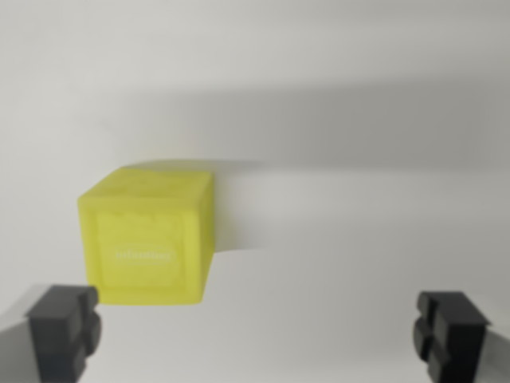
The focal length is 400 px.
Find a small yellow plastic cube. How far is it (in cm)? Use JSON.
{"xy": [147, 227], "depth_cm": 19.0}
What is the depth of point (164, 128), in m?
0.23
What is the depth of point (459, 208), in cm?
23.9
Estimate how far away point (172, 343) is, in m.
0.27
